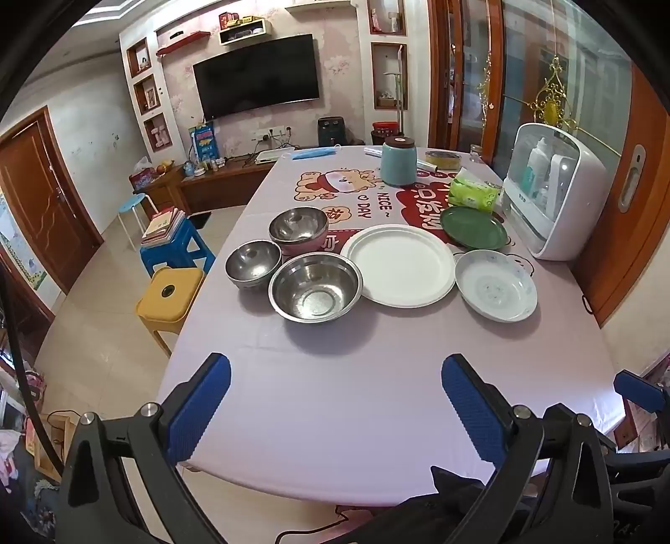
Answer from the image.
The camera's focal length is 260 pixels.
The white plate at (399, 264) is how far from the camera?
=> 19.4 inches
The patterned white dish at (496, 291) is it farther from camera than the pale cloth at (335, 397)?
=> yes
Tell me how far into the scene the tape roll at (443, 159) sits, measured from the camera.
=> 30.2 inches
What is the true 3D distance from the teal canister at (398, 161) to the white plate at (399, 264)?
=> 13.8 inches
At what distance from the camera does the spot at pixel (258, 95) appear?
=> 67.6 inches
Distance, the pale cloth at (335, 397) to the tape roll at (443, 159)?
=> 32.7 inches
Depth of the green plate at (472, 225) from the viewer?
=> 21.9 inches
Work out how far the spot at pixel (487, 432) is from the green tissue pack at (472, 193).
=> 26.2 inches
